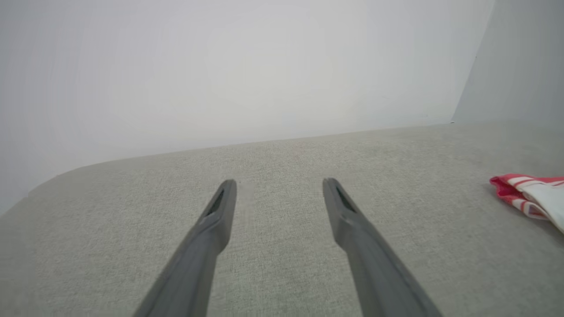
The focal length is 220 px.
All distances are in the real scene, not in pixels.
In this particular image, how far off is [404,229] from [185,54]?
0.49m

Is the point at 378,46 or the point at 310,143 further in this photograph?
the point at 378,46

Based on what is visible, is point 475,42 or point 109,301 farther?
point 475,42

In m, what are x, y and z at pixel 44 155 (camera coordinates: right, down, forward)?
(-0.563, 0.012, 0.495)

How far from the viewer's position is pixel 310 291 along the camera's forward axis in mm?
168

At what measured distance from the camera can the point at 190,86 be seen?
0.49 m

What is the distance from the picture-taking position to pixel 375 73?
1.866 ft

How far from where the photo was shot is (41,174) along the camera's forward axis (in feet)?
1.68

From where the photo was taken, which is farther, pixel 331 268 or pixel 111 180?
pixel 111 180

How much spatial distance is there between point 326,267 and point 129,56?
1.711 ft

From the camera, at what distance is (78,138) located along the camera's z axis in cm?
49.5

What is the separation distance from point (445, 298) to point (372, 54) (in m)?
0.53

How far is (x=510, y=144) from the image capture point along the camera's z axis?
35.8 centimetres

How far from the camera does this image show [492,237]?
0.653ft

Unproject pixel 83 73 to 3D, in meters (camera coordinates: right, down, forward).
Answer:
(-0.407, -0.159, 0.435)

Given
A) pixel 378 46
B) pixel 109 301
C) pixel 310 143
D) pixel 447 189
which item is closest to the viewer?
pixel 109 301

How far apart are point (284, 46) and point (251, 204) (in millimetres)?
383

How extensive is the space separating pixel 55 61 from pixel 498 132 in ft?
2.89

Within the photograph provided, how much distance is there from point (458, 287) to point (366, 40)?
1.713 feet

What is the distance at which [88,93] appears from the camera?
1.495 feet

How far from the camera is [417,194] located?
25.1cm

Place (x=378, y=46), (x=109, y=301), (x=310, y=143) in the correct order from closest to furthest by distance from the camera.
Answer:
(x=109, y=301)
(x=310, y=143)
(x=378, y=46)

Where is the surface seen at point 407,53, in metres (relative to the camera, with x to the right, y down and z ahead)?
(0.331, -0.254, 0.559)
